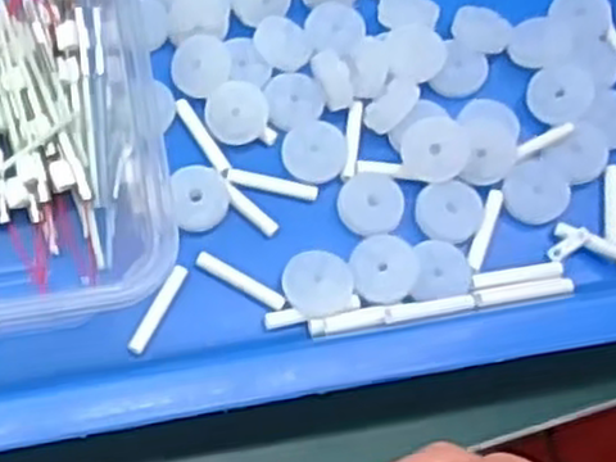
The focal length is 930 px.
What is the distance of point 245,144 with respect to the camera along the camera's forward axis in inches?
12.37

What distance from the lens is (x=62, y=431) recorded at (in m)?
0.240

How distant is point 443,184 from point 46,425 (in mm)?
149

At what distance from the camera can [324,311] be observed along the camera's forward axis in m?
0.291

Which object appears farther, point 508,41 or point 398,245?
point 508,41

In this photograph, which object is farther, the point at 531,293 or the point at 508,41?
the point at 508,41

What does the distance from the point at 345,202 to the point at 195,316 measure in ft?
0.203

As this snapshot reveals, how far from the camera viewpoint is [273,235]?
11.89 inches

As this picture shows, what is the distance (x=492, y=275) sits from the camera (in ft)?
1.018

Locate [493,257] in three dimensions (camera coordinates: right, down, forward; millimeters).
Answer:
(58, 8, 316)

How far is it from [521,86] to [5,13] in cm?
17.9

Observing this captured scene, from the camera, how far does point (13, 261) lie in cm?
28.0

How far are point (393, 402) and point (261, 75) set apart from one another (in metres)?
0.117

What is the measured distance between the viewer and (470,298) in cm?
30.2

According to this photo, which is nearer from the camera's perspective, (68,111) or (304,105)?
(68,111)

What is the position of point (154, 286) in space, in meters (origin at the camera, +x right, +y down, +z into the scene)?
(-0.048, 0.017, 0.287)

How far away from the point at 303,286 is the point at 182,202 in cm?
4.6

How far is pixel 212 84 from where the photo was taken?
0.312 meters

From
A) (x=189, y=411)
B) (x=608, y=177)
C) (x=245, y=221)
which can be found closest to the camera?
(x=189, y=411)

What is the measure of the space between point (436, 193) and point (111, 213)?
10.6cm

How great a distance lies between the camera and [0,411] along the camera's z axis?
0.796 feet

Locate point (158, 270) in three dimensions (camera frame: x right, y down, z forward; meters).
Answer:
(-0.047, 0.012, 0.289)

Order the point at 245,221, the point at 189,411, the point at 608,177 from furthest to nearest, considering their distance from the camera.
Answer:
1. the point at 608,177
2. the point at 245,221
3. the point at 189,411
